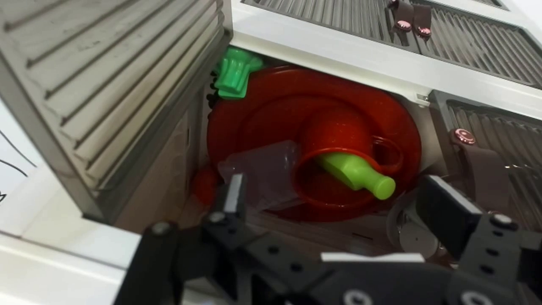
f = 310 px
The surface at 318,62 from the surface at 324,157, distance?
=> 9.7 centimeters
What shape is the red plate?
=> The red plate is round.
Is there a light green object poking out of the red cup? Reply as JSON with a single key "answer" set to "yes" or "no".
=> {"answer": "yes"}
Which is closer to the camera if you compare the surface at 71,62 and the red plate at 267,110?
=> the surface at 71,62
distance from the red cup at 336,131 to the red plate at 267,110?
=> 8.4 centimeters
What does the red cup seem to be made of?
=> The red cup seems to be made of plastic.
